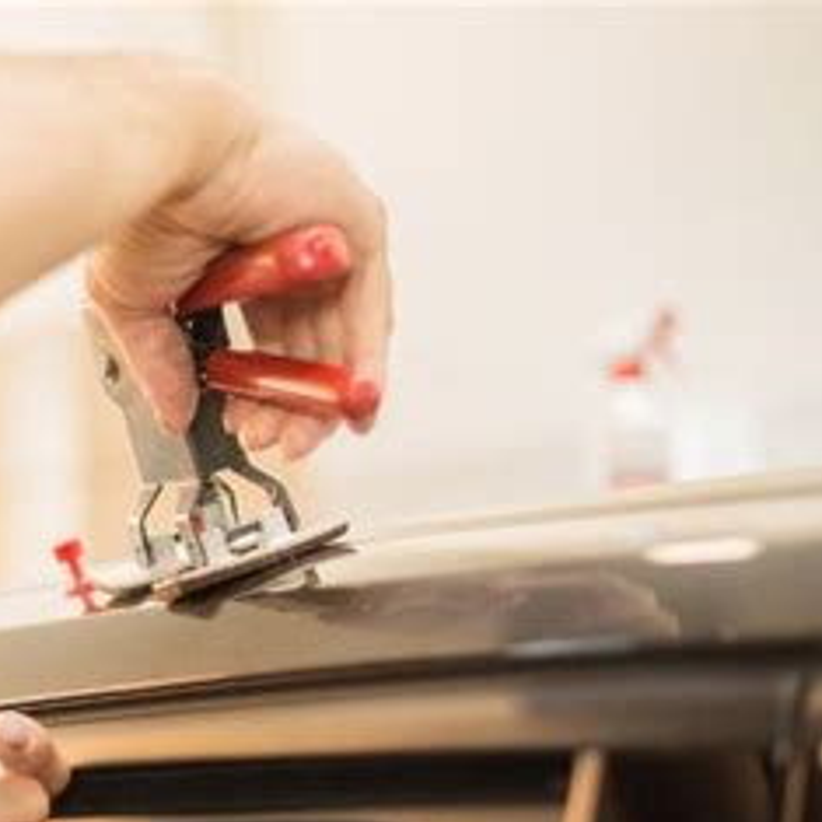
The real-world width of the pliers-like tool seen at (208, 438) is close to 10.1 centimeters.
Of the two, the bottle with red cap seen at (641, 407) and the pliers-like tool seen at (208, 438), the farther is the bottle with red cap.
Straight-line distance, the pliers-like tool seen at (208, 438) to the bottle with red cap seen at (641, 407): 149.3 centimeters.
